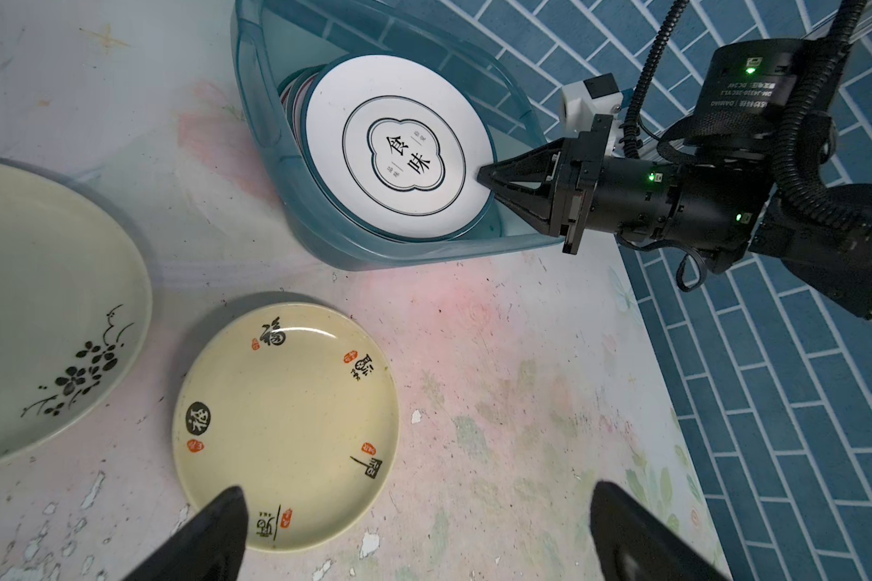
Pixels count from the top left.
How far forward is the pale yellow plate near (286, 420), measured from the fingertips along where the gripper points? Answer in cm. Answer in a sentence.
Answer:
Ignoring sideways offset, the pale yellow plate near (286, 420) is ahead of the fingertips along the gripper's axis by 12.1 centimeters.
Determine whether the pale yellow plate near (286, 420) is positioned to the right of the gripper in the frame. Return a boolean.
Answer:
false
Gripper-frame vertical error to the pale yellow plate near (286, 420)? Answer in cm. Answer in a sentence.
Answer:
The up/down move of the end effector in its own frame that lines it up with the pale yellow plate near (286, 420) is 10.2 centimeters down.
